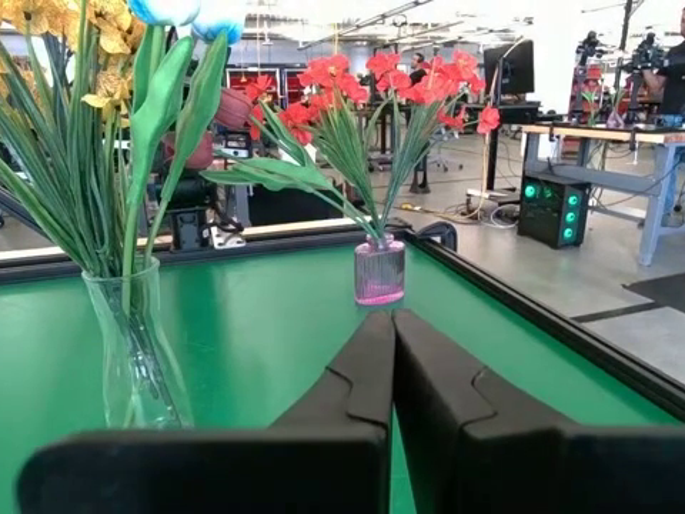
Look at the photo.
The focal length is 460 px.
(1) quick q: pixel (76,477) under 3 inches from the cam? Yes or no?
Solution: yes
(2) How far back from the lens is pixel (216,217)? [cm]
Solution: It's about 76.8 centimetres away.
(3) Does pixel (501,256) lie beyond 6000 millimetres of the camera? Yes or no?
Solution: no
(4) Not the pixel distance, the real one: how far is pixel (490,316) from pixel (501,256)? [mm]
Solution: About 2919 millimetres.
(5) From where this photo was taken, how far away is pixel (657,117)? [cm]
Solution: I'd say 303.9 centimetres.
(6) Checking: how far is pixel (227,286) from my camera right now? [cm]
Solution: Pixel (227,286) sits about 63.0 centimetres away.
